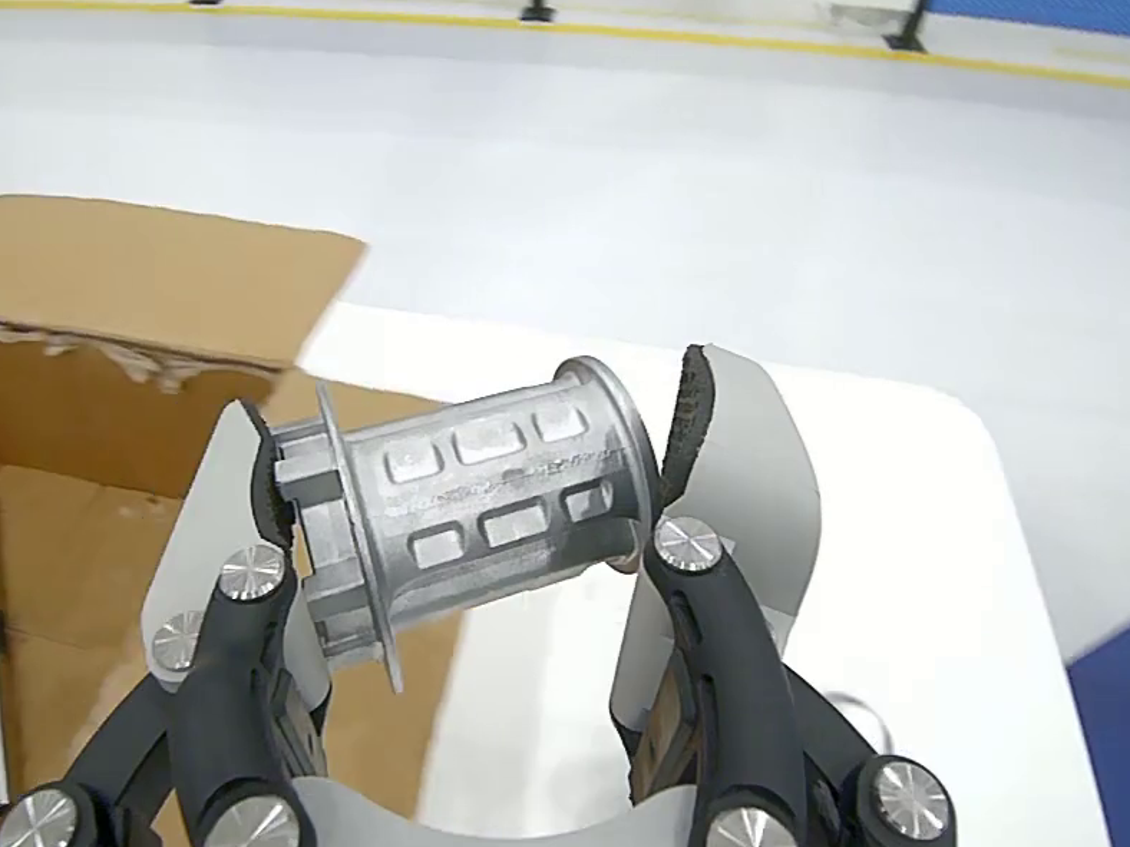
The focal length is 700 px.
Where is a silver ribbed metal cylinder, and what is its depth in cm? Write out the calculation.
Location: (461, 523)
Opposite edges: (307, 550), (655, 471)
Size in the image = √((655 - 307)² + (550 - 471)²) = 357 px
Physical size ≈ 7.7 cm
Distance from the camera = focal length × physical size / size in the image = 700 × 7.7 / 357 = 15.1 cm
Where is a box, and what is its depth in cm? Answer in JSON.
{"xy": [82, 278], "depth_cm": 39.5}
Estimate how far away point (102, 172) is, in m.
1.97
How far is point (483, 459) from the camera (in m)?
0.15
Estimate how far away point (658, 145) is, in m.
2.13
